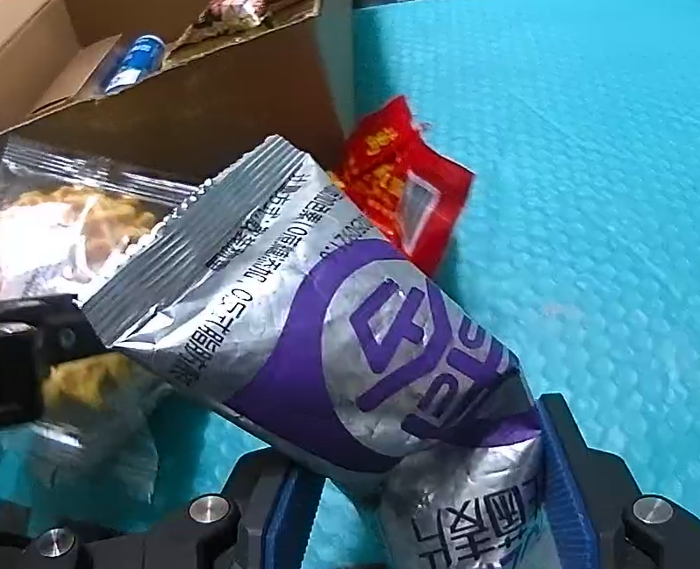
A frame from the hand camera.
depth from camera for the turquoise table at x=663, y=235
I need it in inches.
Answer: 7.2
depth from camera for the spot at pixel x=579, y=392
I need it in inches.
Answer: 6.2
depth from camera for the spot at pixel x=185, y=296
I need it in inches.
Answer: 3.3
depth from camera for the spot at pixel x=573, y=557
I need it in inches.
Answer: 3.0
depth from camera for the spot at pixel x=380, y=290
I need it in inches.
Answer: 3.7
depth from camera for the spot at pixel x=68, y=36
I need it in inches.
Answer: 14.7
